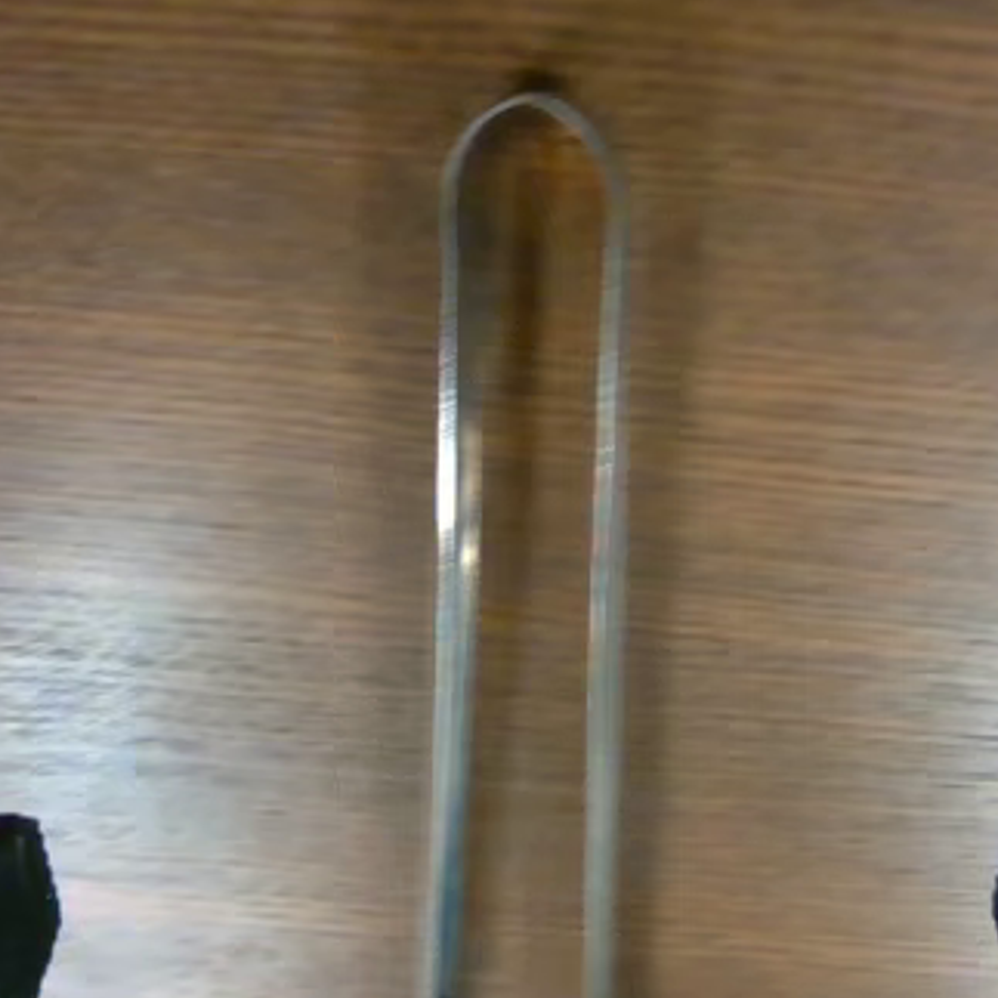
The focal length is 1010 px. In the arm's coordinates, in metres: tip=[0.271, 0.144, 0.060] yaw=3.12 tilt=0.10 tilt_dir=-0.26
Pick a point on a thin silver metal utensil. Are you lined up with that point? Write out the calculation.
Thin silver metal utensil: pixel (465, 307)
Going straight down, the gripper lands at: (573, 534)
Gap right in the picture ≈ -0.016 m
Gap up in the picture ≈ 0.036 m
Picture right, in the arm's axes = (cos(yaw), sin(yaw)) = (cos(3.12), sin(3.12)) = (-1.000, 0.022)
Picture up, in the arm's axes = (-sin(yaw), cos(yaw)) = (-0.022, -1.000)
Move = gap right · picture right + gap up · picture up = -0.016 · (-1.000, 0.022) + 0.036 · (-0.022, -1.000) = (0.015, -0.036) m
New position = tip + move = (0.271, 0.144) + (0.015, -0.036) = (0.286, 0.108) m
Length of the move = √(0.015² + (-0.036)²) = 0.039 m
Lined up (within 0.02 m)? 0.039 ≥ 0.02, so no
